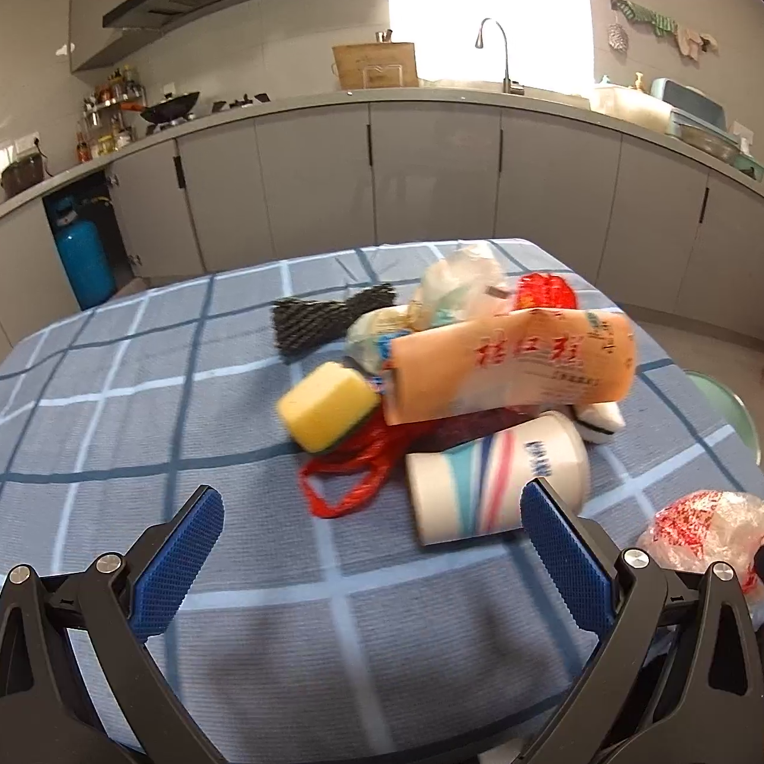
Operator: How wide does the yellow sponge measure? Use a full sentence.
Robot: The width of the yellow sponge is 54 mm.
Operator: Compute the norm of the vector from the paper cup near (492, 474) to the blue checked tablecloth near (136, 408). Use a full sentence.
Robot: Measured point to point, the paper cup and the blue checked tablecloth are 300 mm apart.
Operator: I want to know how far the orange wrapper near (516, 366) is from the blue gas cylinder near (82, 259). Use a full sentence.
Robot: Going straight from the orange wrapper to the blue gas cylinder covers 1891 mm.
